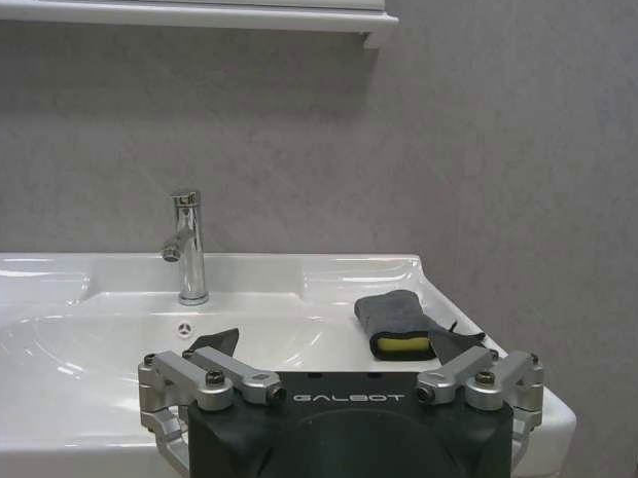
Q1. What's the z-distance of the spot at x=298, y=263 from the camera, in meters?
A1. 0.733 m

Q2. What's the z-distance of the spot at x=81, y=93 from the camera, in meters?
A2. 0.680 m

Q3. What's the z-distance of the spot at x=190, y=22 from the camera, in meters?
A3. 0.581 m

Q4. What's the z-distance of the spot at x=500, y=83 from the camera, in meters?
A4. 0.725 m

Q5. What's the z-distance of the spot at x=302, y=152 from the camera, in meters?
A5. 0.724 m

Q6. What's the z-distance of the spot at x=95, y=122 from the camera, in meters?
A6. 0.691 m

